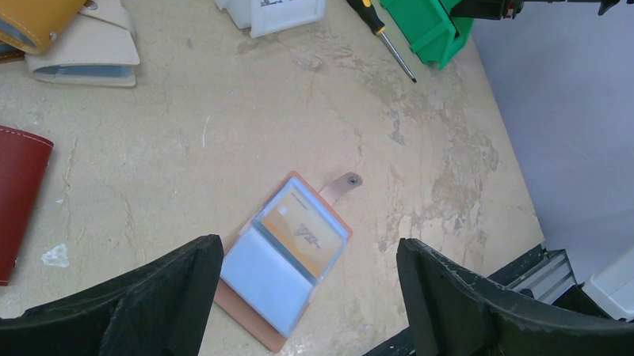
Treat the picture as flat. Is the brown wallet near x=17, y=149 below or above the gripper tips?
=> Above.
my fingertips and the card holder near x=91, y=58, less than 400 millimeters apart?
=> Yes.
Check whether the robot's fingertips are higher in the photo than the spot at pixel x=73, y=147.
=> No.
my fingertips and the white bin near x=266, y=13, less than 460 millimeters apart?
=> Yes.
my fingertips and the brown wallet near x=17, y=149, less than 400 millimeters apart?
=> Yes.
